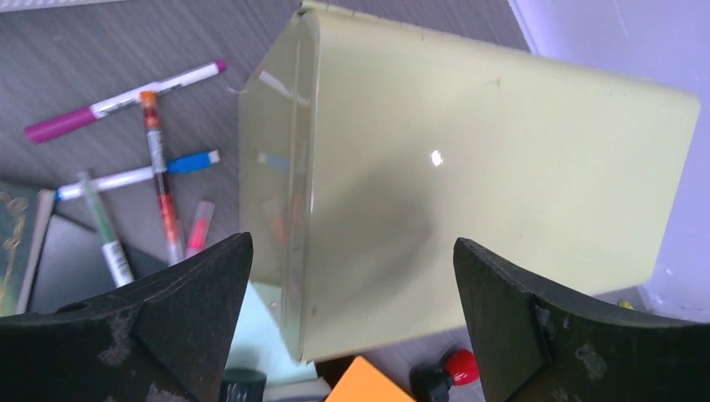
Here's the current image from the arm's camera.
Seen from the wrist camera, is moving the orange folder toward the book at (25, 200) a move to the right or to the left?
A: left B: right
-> A: left
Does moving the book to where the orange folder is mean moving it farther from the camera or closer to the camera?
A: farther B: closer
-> A: farther
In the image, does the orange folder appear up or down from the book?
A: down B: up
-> A: down
